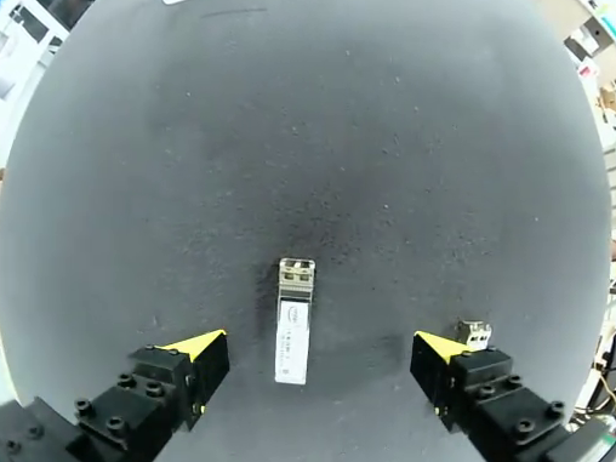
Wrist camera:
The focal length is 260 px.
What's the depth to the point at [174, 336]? ~10.6cm
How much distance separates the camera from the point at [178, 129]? ~11.7cm
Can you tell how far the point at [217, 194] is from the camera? ~11.3cm
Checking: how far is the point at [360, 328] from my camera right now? ~10.5cm
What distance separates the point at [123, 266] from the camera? ~11.0cm
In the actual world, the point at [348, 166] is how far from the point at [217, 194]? ~6.2cm
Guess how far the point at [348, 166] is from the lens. ~11.3cm
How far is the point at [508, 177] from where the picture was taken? ~11.1cm
